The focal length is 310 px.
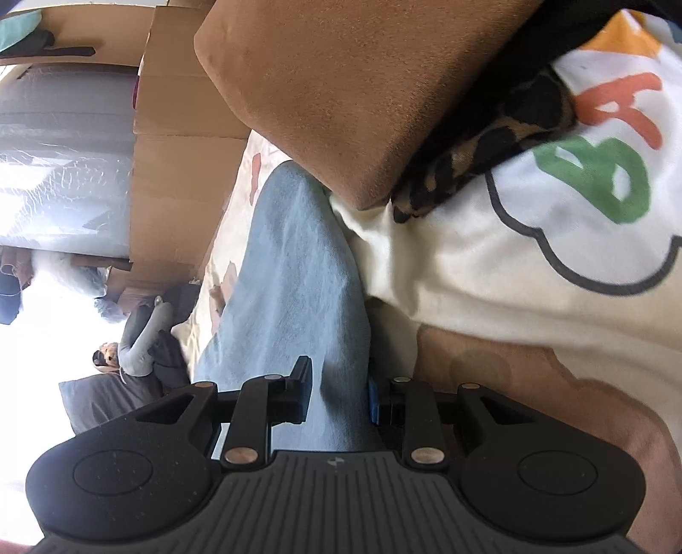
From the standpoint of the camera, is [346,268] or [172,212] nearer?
[346,268]

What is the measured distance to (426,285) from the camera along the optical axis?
13.6 centimetres

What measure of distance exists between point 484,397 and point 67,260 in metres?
1.096

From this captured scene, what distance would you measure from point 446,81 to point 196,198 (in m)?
0.639

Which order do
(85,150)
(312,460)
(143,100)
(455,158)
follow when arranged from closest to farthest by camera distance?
(312,460) → (455,158) → (143,100) → (85,150)

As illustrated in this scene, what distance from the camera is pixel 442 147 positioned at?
11.1cm

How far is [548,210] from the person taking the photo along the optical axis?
88 millimetres

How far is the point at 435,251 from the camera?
135mm

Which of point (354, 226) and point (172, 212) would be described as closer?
point (354, 226)

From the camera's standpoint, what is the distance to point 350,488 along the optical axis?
4.8 centimetres

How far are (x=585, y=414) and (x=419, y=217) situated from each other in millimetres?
111

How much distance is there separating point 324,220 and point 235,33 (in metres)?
0.125

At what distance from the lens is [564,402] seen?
3.22 inches

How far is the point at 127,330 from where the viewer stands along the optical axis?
0.901 m

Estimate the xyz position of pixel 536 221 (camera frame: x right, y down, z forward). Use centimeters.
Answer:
(7.0, -2.3, 9.4)

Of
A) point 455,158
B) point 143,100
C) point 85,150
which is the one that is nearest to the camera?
point 455,158

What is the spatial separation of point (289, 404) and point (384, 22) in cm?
13.8

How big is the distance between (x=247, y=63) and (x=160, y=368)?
83.0 cm

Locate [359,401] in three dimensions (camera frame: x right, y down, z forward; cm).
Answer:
(0.9, 4.5, 11.8)

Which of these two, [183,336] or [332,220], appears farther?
[183,336]

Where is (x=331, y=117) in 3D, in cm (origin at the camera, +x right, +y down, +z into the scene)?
(-0.2, -6.8, 11.4)

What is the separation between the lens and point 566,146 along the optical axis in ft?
0.254

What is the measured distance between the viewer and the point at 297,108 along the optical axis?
0.122 meters
